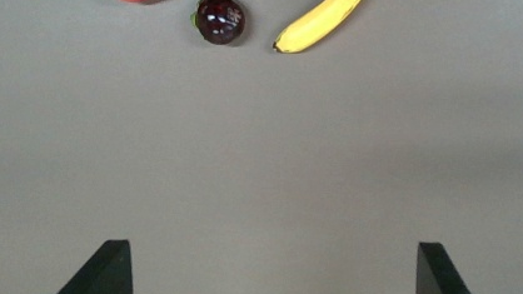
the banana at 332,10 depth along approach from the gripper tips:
42.9 cm.
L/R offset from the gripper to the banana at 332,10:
4.3 cm right.
